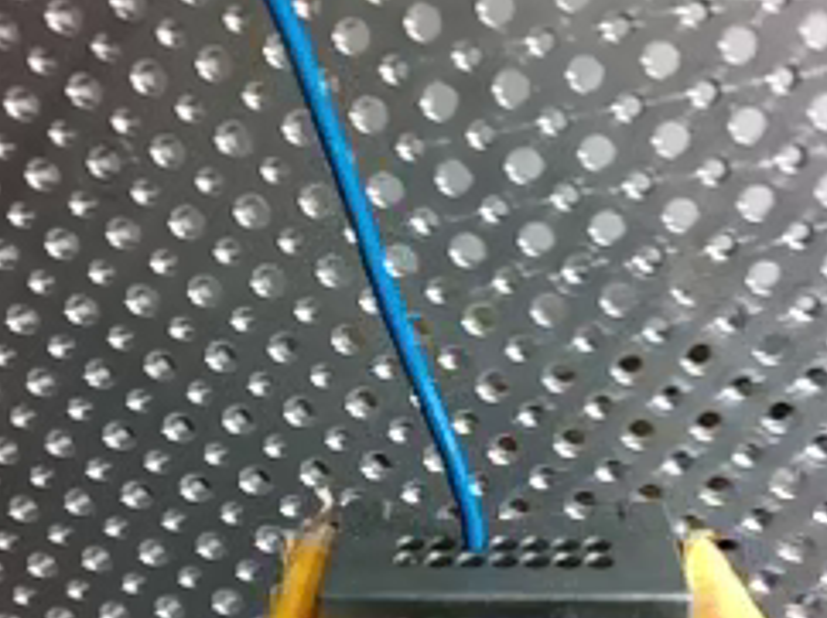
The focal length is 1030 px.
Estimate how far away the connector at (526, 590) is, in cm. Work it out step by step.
Actual size ≈ 4.1 cm
Edge pixels: (319, 588), (688, 592)
Size in the image = √((688 − 319)² + (592 − 588)²) = 369 px
Distance from the camera = focal length × actual size ÷ size in the image = 1030 × 4.1 ÷ 369 = 11.4 cm
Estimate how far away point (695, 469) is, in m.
0.301
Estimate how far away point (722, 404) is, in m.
0.294
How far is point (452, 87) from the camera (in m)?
0.278
